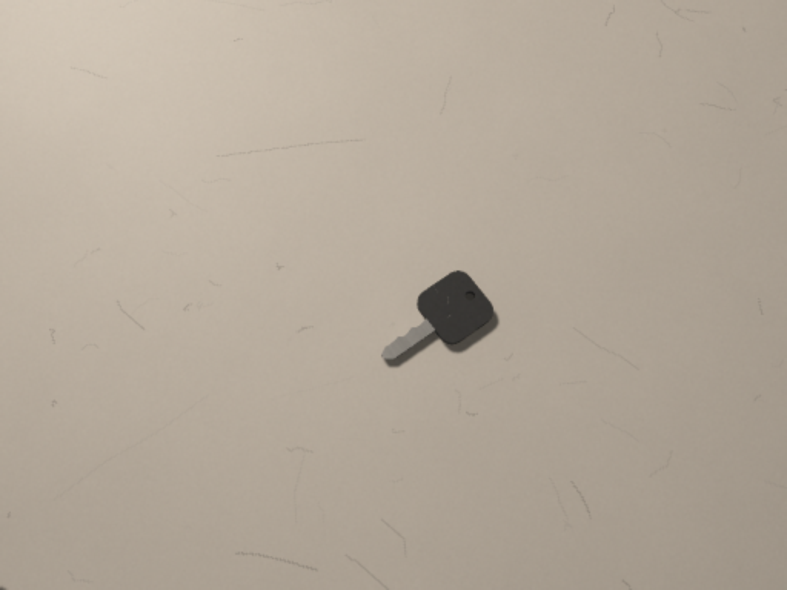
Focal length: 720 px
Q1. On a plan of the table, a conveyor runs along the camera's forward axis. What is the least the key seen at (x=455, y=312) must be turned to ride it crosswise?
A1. 36 degrees

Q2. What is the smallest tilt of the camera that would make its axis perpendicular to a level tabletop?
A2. 20 degrees

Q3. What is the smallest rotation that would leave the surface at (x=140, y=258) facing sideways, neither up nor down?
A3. 90 degrees

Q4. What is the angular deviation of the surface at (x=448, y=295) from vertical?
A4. 90 degrees

